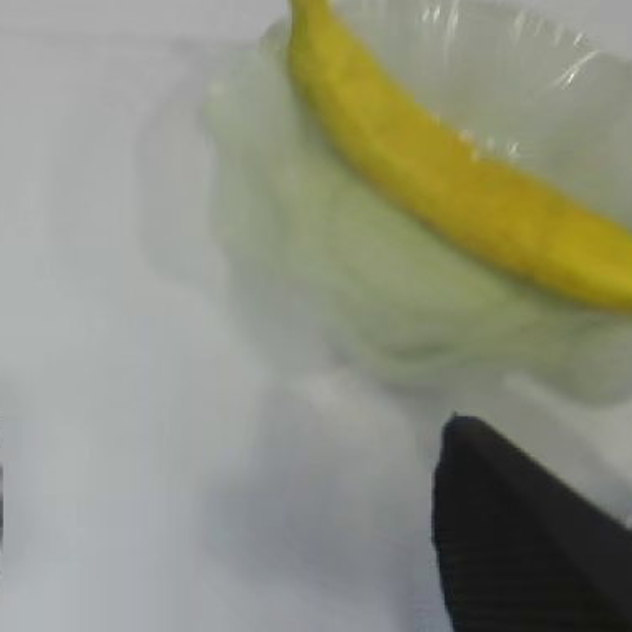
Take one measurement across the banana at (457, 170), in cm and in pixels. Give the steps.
True size ~ 18.4 cm
Opposite edges: (293, 29), (622, 311)
Size in pixels = sqrt((622 - 293)**2 + (311 - 29)**2) = 433 px
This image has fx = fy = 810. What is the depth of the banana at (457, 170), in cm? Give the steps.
Depth = focal length * true size / size in pixels = 810 * 18.4 / 433 = 34.4 cm
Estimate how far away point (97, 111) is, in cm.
40.2
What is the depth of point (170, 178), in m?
0.382
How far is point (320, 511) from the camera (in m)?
0.302
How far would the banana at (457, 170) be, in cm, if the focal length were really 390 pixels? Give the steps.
Depth = focal length * true size / size in pixels = 390 * 18.4 / 433 = 16.6 cm
